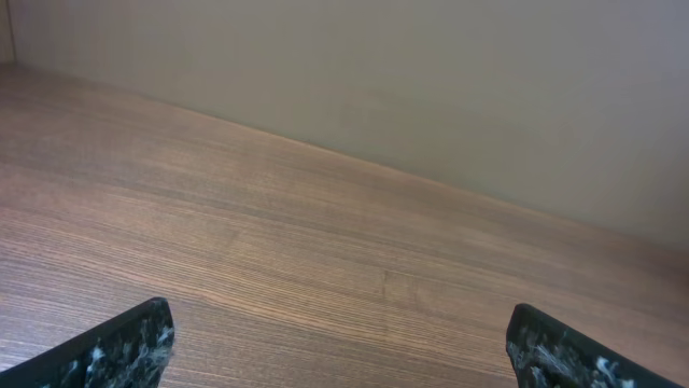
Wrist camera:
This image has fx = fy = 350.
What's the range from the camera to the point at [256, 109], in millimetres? approximately 612 mm
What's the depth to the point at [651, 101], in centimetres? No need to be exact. approximately 58 cm
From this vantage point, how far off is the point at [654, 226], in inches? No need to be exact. approximately 27 in
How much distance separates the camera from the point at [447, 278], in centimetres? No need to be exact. approximately 41 cm
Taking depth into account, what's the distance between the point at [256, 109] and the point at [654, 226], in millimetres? approximately 810 mm
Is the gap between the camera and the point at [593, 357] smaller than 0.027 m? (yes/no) no
